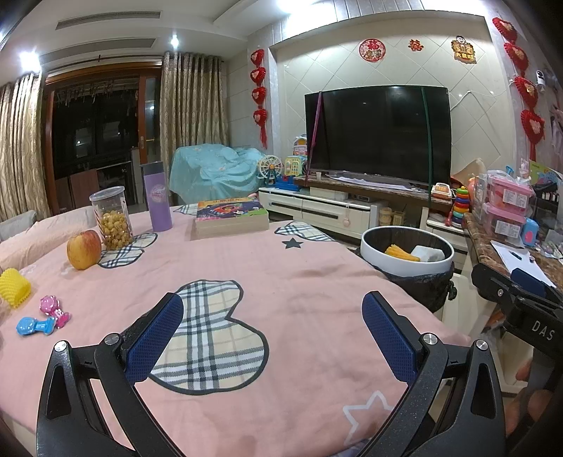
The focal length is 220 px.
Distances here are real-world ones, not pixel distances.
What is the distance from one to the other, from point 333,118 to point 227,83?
2002mm

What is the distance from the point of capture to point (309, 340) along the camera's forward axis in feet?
0.701

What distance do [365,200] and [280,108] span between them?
142.8cm

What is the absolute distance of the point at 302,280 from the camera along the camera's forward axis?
12.98 inches

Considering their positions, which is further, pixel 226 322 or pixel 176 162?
pixel 176 162

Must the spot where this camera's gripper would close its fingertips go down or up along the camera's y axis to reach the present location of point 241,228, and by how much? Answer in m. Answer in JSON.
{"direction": "up", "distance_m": 0.043}

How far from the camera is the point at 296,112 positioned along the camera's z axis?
1993 mm

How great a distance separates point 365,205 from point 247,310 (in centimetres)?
136.3

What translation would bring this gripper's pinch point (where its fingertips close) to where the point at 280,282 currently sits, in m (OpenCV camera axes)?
(0.015, 0.043, 0.195)

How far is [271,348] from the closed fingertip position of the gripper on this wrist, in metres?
0.118

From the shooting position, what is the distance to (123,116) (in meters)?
2.432

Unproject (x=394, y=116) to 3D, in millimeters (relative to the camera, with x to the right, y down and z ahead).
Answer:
(857, -797, 1167)

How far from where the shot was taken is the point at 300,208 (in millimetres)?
1815

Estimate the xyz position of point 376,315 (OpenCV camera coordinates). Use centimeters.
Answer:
(5.0, 4.0, 8.8)

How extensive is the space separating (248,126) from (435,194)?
226.7 cm

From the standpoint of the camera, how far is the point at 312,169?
69.95 inches

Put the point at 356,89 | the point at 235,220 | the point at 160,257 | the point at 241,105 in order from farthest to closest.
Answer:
the point at 241,105 > the point at 356,89 > the point at 235,220 > the point at 160,257

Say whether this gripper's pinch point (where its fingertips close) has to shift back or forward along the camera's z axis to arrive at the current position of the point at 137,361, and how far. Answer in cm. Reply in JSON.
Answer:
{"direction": "back", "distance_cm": 7.5}

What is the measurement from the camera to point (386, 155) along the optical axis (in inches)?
52.09

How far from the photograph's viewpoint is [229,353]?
7.88 inches

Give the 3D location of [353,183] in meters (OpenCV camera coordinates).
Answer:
(0.601, -0.352, 1.488)

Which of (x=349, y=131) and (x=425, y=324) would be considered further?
(x=349, y=131)

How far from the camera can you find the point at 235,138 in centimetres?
279.1

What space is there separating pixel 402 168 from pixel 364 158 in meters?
0.313

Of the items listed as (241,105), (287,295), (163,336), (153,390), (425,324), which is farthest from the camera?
(241,105)

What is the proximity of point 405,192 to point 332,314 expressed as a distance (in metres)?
1.304
